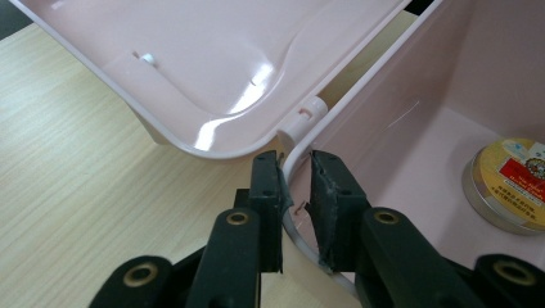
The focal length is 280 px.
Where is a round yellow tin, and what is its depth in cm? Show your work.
Position in the image: (510, 184)
Edge pixels: (503, 139), (503, 229)
Apparent size = 229 − 139 = 90 px
Real size ≈ 6.7 cm
Distance from the camera = focal length × real size / apparent size = 280 × 6.7 / 90 = 20.8 cm
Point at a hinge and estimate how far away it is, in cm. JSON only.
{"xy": [305, 116], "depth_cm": 9.9}
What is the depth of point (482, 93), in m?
0.227
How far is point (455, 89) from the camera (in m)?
0.240
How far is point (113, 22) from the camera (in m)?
0.181
